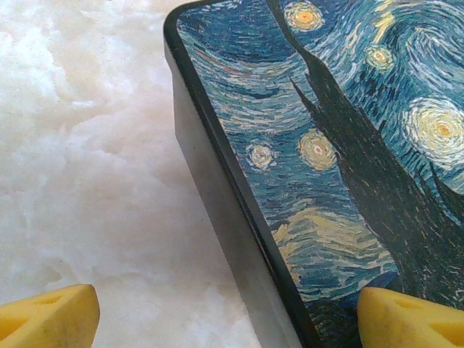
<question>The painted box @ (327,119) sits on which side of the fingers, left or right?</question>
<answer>right</answer>
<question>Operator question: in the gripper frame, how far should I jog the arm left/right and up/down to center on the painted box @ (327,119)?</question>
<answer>right: 37 millimeters, then up: 45 millimeters</answer>
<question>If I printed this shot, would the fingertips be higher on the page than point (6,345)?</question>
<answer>yes</answer>
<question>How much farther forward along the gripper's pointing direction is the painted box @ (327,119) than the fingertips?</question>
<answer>46 millimeters</answer>
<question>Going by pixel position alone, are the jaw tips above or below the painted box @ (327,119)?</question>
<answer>below</answer>
